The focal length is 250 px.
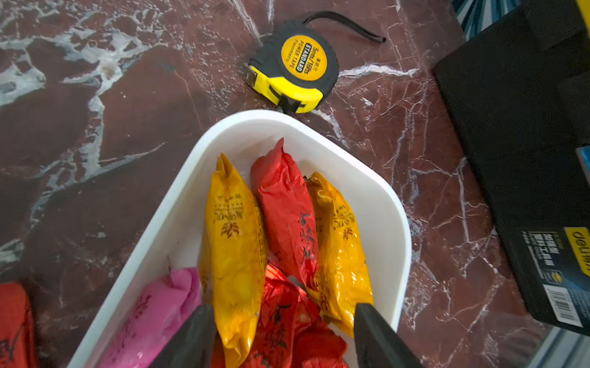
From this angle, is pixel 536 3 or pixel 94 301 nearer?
pixel 94 301

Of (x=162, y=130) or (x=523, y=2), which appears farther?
(x=523, y=2)

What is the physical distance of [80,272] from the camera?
15.7 cm

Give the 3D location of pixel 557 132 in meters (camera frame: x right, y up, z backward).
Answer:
(0.244, 0.045, -0.240)

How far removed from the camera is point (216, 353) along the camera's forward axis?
0.14 meters

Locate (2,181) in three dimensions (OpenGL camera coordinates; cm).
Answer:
(-18.5, 0.2, -14.6)

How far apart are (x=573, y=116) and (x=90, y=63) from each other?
0.40 meters

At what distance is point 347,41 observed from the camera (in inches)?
10.88

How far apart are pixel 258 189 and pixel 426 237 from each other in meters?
0.21

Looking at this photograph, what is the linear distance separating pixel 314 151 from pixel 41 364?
20.9cm

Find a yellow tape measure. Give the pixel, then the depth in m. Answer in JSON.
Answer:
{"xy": [295, 66], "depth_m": 0.204}

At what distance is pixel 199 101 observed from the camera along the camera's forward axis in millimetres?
202

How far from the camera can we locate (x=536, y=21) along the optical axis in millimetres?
222

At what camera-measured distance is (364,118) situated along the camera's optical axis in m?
0.27

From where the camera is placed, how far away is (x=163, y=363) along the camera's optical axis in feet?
0.21

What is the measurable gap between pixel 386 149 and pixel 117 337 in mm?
269

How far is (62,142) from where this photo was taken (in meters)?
0.16

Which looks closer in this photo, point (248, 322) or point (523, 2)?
point (248, 322)
